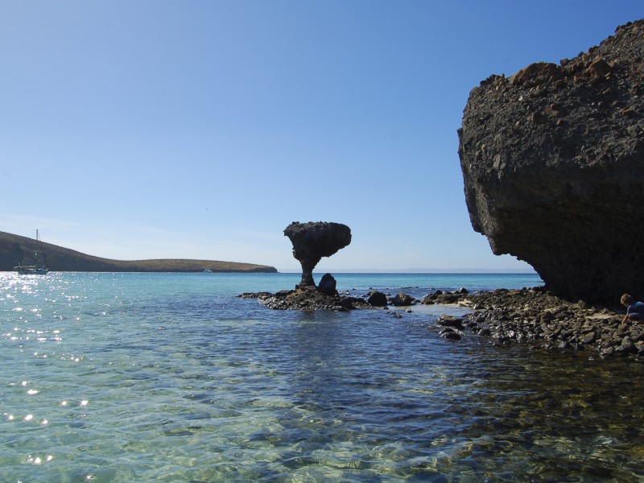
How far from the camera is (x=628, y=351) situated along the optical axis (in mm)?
17906

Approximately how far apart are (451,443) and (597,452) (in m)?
2.64

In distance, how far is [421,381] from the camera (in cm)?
1478

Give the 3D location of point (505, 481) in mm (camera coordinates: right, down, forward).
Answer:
(2997, 3916, 7766)

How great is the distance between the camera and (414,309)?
141 ft

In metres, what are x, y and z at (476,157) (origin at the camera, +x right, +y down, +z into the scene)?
(9.28, -5.04, 28.53)

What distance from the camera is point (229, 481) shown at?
307 inches

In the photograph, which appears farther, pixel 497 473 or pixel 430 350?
pixel 430 350

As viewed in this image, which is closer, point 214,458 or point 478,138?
point 214,458

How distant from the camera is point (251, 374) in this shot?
618 inches

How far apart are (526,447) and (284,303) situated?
123 feet

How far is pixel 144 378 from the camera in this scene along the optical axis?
48.8 ft

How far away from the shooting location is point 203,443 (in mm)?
9414

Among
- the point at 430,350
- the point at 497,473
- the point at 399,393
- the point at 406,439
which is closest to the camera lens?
the point at 497,473

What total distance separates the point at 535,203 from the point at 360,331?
12191 millimetres

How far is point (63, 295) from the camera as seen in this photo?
61406mm

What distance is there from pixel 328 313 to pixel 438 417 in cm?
2867

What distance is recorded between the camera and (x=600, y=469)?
8.13m

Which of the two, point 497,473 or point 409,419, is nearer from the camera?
point 497,473

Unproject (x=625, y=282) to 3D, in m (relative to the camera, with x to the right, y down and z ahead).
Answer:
(16.63, 2.23, 26.16)

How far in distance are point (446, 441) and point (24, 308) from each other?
41929 millimetres

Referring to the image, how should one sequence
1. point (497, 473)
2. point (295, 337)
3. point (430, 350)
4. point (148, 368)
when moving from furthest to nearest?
point (295, 337) → point (430, 350) → point (148, 368) → point (497, 473)

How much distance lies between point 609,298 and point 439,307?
1817 centimetres
